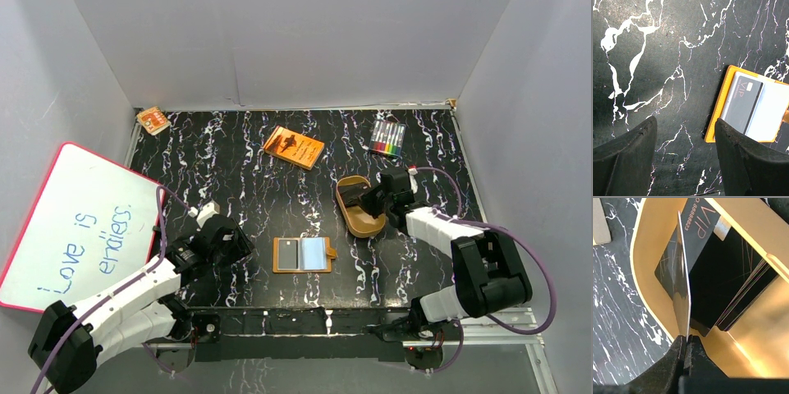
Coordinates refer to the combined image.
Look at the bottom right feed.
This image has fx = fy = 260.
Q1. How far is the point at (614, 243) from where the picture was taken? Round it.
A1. 0.29 metres

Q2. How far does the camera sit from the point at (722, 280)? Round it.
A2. 0.16 metres

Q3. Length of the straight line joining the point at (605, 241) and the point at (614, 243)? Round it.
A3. 0.01 metres

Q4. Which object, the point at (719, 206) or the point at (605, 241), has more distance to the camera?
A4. The point at (605, 241)

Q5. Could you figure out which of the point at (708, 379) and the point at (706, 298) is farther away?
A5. The point at (706, 298)

